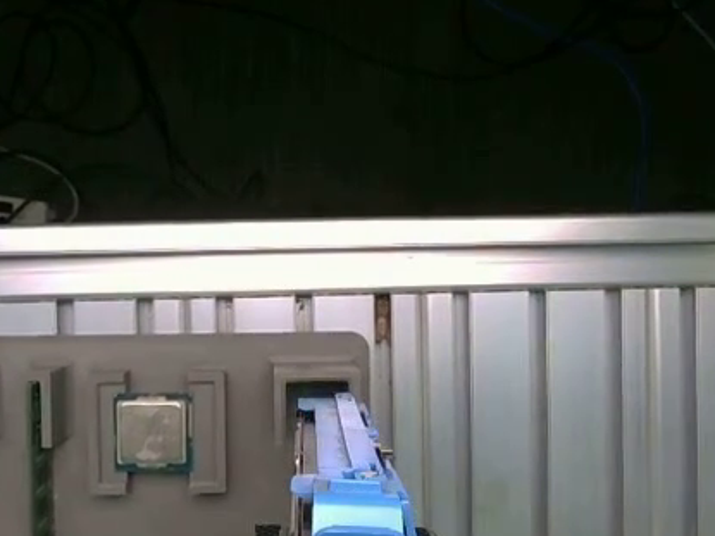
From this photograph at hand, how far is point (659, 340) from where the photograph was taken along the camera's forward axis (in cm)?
36.4

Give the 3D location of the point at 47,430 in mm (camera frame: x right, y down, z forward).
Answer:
(-142, 74, 299)

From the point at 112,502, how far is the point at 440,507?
0.540 ft

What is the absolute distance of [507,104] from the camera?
48.63 inches

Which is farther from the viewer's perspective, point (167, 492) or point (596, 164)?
point (596, 164)

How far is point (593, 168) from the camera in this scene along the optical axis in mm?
1249

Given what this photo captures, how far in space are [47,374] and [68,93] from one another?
991mm

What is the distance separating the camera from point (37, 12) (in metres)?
1.154

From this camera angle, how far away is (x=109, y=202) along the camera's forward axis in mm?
1156

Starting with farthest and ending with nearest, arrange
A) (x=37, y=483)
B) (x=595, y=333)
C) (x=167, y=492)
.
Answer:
(x=595, y=333)
(x=167, y=492)
(x=37, y=483)

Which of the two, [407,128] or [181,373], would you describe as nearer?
[181,373]

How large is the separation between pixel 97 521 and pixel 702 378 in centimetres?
31.8

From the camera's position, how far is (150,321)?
335 mm

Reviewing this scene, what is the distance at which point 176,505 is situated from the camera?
0.324 metres

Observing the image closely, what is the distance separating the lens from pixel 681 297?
1.202 feet

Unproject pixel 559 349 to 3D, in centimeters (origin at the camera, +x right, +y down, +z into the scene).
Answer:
(10.4, 4.2, 35.9)

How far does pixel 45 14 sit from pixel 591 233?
1.117 meters

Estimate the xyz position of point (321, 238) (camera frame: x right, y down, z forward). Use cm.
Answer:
(-1.9, -1.5, 34.6)

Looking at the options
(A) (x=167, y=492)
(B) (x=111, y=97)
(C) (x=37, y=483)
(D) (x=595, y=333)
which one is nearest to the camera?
(C) (x=37, y=483)

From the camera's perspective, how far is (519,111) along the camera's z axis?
1.237m

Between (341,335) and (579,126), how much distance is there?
103.3cm

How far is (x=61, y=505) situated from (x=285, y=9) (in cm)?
104.4
